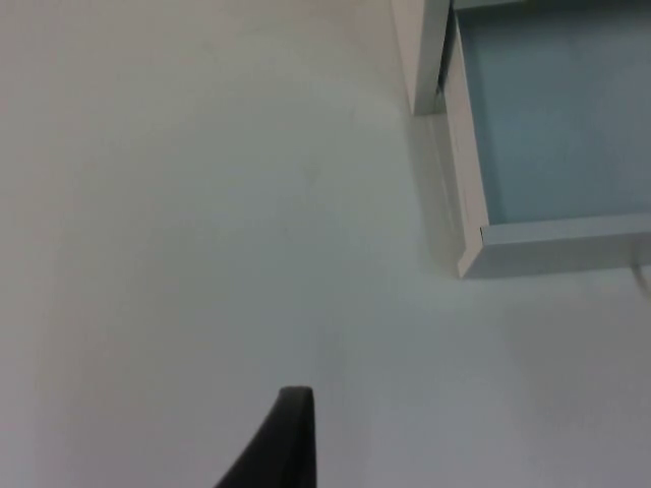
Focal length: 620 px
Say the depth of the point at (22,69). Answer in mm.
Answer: 512 mm
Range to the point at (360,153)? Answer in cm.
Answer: 45.9 cm
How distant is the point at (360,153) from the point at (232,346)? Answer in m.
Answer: 0.169 m
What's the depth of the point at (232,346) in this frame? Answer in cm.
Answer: 40.3 cm
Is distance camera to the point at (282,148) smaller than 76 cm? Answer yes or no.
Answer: Yes
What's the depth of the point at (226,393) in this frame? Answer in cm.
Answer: 39.0 cm
